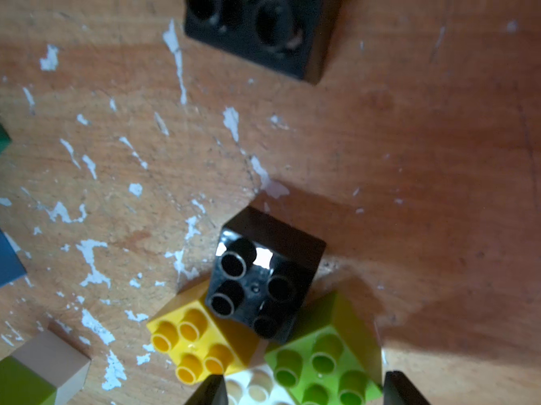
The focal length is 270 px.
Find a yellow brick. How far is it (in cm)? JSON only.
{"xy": [207, 344], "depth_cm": 10.5}
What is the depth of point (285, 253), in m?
0.085
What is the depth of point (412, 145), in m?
0.080
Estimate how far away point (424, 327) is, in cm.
10.1
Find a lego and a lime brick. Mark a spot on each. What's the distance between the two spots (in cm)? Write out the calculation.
Lego: at (268, 255), depth ≈ 8.5 cm
Lime brick: at (327, 365), depth ≈ 9.4 cm
Difference across the image ≈ 4.1 cm
Depth difference = 9.4 − 8.5 = 0.9 cm
Straight-line distance = √(difference across the image² + depth difference²) = √(4.1² + 0.9²) = 4.2 cm
